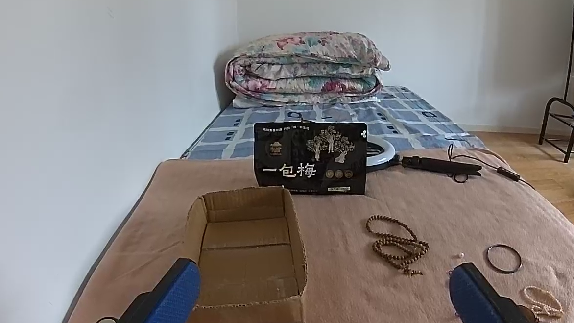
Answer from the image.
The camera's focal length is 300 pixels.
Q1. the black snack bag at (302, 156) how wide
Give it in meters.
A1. Roughly 0.149 m.

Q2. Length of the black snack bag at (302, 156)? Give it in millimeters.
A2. Looks like 235 mm.

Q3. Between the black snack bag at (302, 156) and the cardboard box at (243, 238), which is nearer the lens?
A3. The cardboard box is closest.

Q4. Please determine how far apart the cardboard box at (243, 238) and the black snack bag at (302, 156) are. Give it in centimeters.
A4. Somewhere around 21.5 cm.

